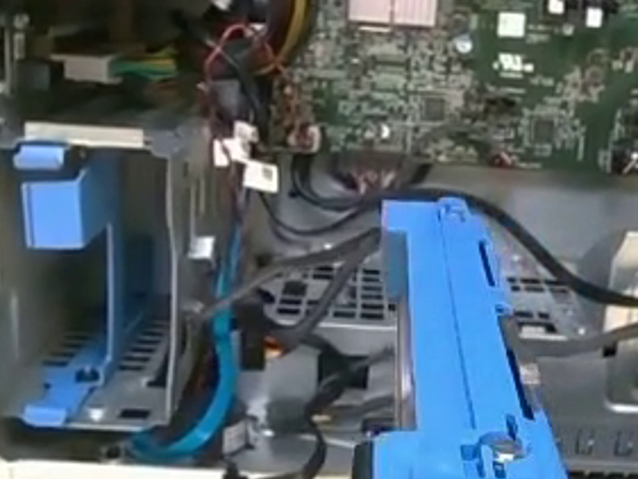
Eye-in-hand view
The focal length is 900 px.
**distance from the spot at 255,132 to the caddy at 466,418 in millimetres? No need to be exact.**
About 311 mm, straight-line.

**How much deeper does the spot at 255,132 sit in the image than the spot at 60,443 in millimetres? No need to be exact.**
Estimated 61 mm.

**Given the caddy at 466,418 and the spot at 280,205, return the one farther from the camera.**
The spot at 280,205 is further.

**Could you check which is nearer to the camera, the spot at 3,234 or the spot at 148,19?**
Going with the spot at 3,234.

